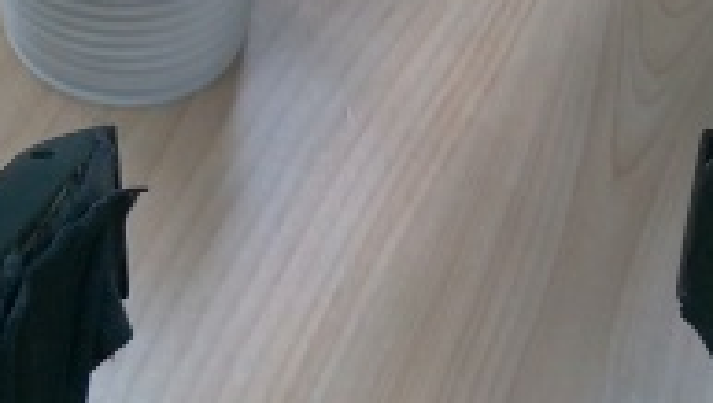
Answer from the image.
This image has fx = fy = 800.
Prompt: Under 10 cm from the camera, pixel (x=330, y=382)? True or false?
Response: false

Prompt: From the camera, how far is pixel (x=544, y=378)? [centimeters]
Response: Pixel (x=544, y=378) sits about 20.9 cm away.

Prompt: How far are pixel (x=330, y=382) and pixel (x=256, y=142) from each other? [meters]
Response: Roughly 0.070 m.

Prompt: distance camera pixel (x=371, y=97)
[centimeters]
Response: 24.1 cm, roughly.

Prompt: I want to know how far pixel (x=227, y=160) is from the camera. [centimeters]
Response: Pixel (x=227, y=160) sits about 22.1 cm away.

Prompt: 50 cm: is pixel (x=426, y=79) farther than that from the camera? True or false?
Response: false

